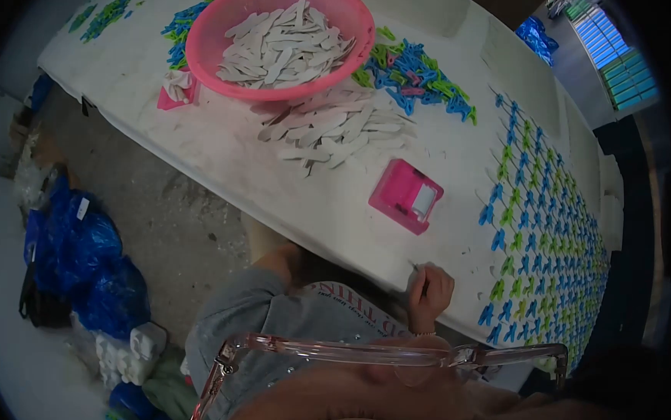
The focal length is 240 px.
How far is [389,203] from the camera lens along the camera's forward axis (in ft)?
1.285

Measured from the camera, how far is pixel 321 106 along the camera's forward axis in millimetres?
416

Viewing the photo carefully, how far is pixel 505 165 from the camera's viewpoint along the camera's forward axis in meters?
0.458

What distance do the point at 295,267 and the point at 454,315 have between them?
36.5cm

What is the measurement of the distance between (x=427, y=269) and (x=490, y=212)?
20.9 cm

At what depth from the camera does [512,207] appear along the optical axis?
0.450 meters

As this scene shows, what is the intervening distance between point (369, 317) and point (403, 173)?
24.3 centimetres

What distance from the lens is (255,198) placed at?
40.2 centimetres

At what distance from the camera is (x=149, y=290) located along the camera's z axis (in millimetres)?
1076

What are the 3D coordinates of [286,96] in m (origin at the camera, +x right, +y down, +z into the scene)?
(-0.073, -0.177, 0.330)

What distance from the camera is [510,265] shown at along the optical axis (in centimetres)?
42.9

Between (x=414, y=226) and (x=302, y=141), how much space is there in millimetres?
247

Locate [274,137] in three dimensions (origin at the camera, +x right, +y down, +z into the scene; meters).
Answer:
(-0.109, -0.134, 0.407)

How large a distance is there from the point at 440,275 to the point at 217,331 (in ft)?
1.185

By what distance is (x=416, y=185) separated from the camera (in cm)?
39.9

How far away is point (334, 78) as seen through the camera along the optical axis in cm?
33.4

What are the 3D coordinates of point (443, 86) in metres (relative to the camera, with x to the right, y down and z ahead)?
(0.242, -0.275, 0.431)
